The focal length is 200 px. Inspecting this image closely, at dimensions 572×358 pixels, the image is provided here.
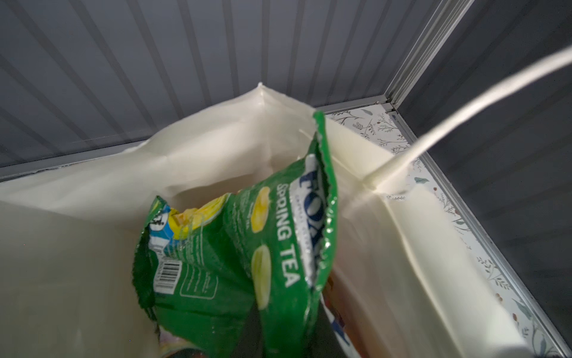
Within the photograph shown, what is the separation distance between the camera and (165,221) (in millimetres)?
136

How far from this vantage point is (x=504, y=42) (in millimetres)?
341

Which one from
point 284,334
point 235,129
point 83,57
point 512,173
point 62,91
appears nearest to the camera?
point 284,334

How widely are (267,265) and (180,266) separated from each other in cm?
8.4

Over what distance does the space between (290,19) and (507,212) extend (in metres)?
0.525

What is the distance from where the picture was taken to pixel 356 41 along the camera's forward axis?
1.300 feet

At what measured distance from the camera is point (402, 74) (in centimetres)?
50.6

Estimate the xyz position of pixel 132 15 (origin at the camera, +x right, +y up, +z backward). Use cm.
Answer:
(-19.5, 19.5, -25.4)

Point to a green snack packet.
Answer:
(241, 254)

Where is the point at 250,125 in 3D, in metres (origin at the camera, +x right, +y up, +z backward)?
(-0.020, 0.029, -0.114)

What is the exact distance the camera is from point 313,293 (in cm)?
6.5

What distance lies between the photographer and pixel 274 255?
0.238ft

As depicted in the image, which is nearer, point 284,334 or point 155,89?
point 284,334

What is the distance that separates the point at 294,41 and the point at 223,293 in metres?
0.378

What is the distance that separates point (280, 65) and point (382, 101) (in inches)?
12.66

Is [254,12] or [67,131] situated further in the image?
[67,131]

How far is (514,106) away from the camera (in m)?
0.347

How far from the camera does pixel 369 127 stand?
472 mm
